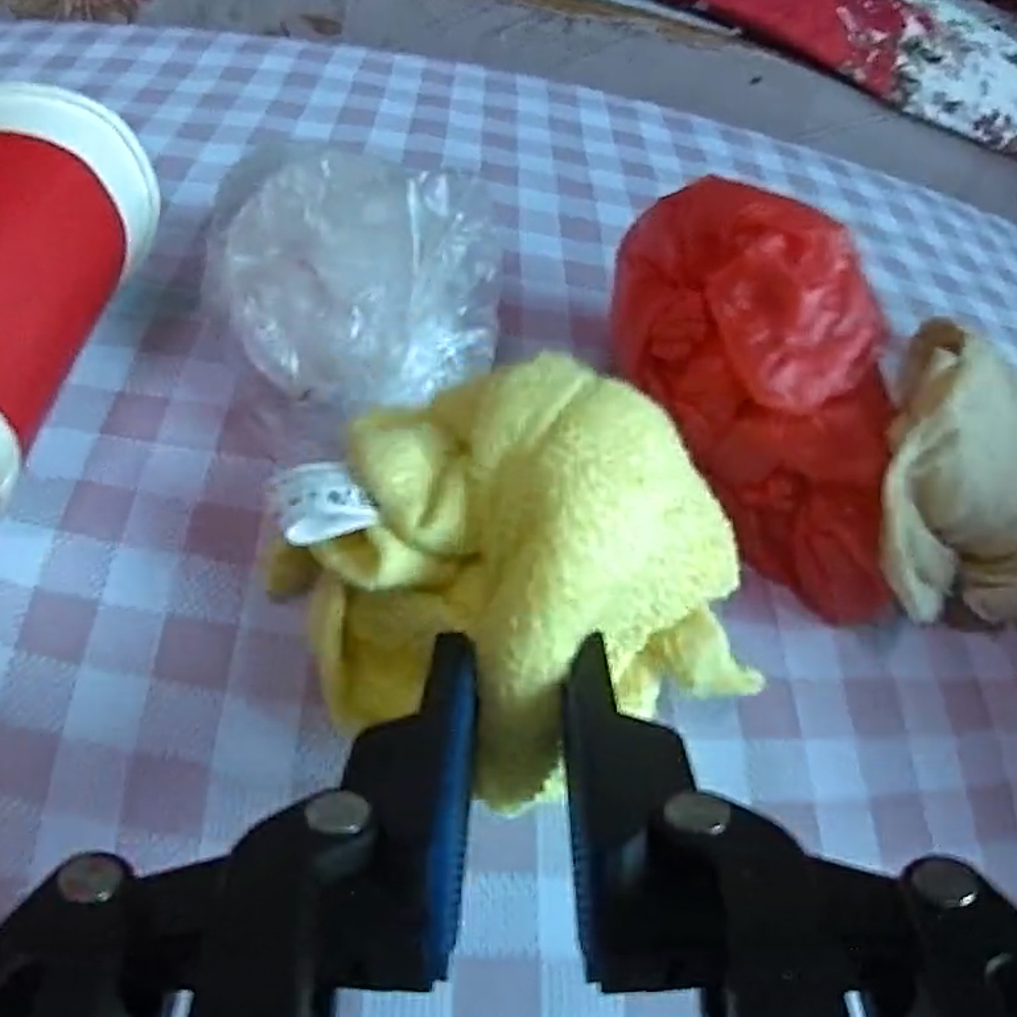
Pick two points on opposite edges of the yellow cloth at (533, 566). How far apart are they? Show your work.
Actual size ≈ 7.1 cm
Edges: (319, 674), (703, 482)
Size in pixels = √((703 − 319)² + (674 − 482)²) = 429 px
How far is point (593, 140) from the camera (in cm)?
32.5
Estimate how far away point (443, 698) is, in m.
0.10
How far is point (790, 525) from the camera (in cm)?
17.1
